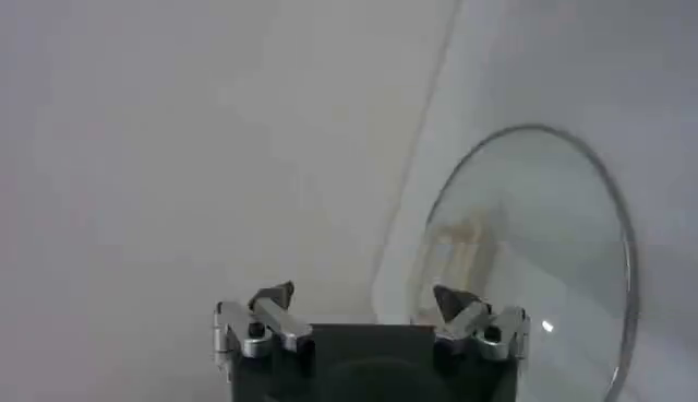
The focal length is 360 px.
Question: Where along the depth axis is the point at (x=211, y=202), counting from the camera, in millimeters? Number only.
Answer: 557

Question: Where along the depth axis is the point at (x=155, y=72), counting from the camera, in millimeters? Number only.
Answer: 495

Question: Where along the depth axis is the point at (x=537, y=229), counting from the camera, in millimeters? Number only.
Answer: 278

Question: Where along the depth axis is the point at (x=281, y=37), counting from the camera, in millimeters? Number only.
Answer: 507

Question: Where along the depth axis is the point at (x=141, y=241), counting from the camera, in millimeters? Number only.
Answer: 556

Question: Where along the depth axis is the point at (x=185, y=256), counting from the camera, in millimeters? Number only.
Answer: 574

